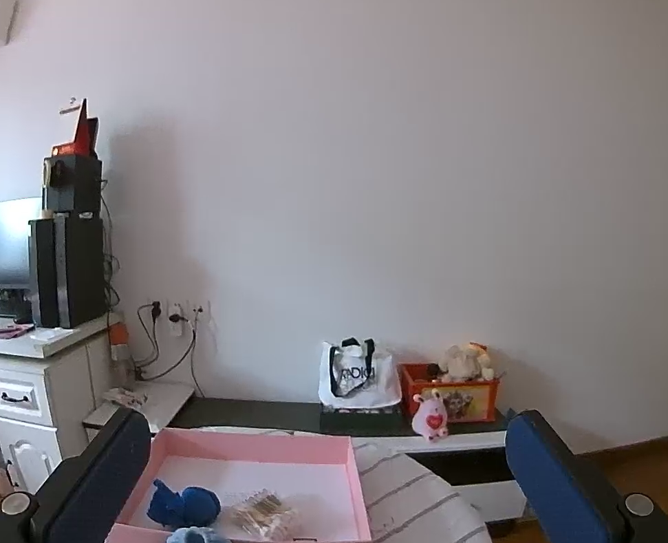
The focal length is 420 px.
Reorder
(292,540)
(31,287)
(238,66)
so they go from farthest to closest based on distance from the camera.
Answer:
(238,66) → (31,287) → (292,540)

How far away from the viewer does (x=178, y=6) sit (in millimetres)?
1513

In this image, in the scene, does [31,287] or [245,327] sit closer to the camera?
[31,287]

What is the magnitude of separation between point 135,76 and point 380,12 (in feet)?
3.495

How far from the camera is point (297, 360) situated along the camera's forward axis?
1630 millimetres

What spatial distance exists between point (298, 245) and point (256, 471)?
3.641 feet

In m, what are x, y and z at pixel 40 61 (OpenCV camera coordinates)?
(-1.397, -1.036, 1.500)

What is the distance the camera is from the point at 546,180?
5.329 feet

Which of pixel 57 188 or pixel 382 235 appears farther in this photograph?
pixel 382 235

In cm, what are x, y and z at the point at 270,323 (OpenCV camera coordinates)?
(-24.6, 19.7, 161.5)

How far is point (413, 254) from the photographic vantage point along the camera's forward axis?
1.623 meters

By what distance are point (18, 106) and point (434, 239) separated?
2.022m

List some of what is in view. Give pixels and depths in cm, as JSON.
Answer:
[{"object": "pink tray", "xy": [362, 513], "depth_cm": 42.6}]

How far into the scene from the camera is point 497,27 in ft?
5.140

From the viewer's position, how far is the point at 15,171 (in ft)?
5.012

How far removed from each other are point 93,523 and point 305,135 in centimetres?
161.5

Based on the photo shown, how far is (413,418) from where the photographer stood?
1407 mm

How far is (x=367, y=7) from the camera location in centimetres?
154.7
